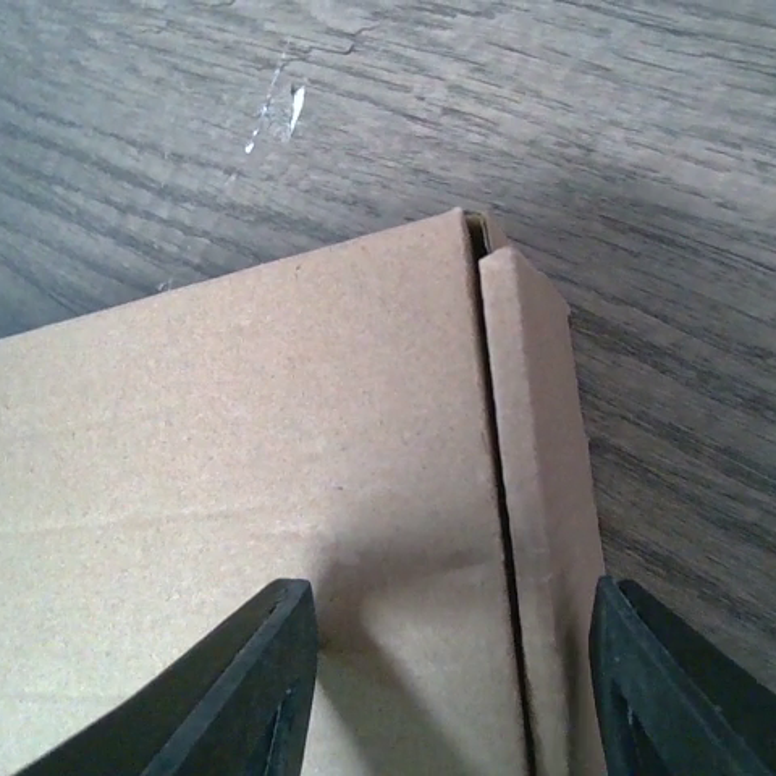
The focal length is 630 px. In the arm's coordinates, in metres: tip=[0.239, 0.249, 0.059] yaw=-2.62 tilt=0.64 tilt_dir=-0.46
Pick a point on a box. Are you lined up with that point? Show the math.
Box: pixel (346, 416)
Going straight down, the gripper lands at: (453, 615)
Gap right in the image ~ -0.016 m
Gap up in the image ~ 0.030 m
Image right, in the arm's axes = (cos(yaw), sin(yaw)) = (cos(-2.62), sin(-2.62)) = (-0.867, -0.498)
Image up, in the arm's axes = (-sin(yaw), cos(yaw)) = (0.498, -0.867)
Move = gap right * image right + gap up * image up = -0.016 * (-0.867, -0.498) + 0.030 * (0.498, -0.867) = (0.029, -0.018) m
New position = tip + move = (0.239, 0.249) + (0.029, -0.018) = (0.268, 0.231) m
Distance to move = sqrt(0.029**2 + (-0.018)**2) = 0.034 m
Lined up (within 0.02 m)? 0.034 >= 0.02, so no
